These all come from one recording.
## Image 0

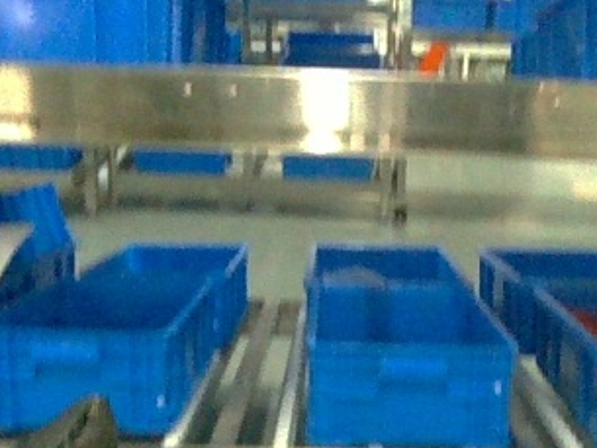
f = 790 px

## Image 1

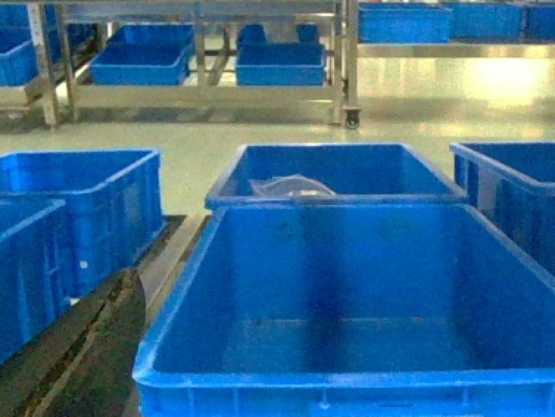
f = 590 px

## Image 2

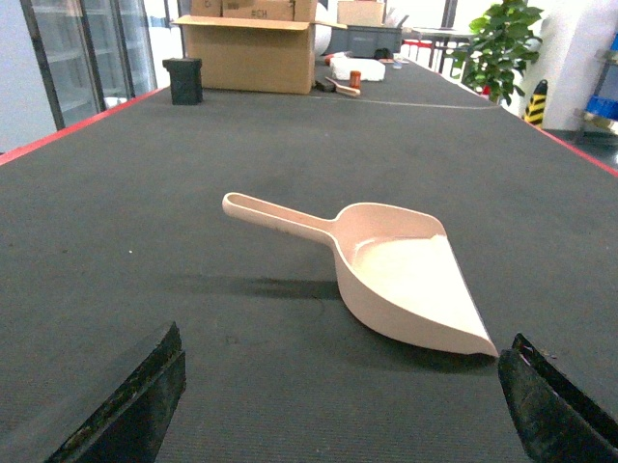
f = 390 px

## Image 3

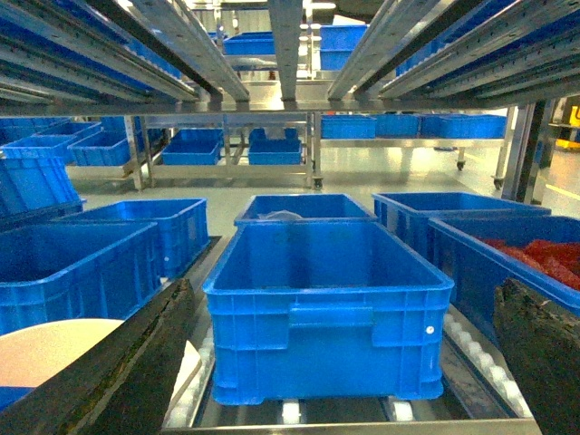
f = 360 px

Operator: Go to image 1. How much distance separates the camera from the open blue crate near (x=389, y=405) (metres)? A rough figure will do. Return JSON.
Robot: {"answer_m": 0.3}
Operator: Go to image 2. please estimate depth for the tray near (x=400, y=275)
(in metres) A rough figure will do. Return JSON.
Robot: {"answer_m": 0.5}
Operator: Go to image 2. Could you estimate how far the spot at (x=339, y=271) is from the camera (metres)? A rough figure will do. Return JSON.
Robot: {"answer_m": 0.4}
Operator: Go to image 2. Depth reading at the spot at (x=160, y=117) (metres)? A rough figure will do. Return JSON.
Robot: {"answer_m": 1.2}
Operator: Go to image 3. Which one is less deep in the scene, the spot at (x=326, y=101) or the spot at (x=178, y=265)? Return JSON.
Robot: {"answer": "spot at (x=178, y=265)"}
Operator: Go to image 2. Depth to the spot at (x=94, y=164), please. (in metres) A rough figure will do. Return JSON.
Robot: {"answer_m": 0.8}
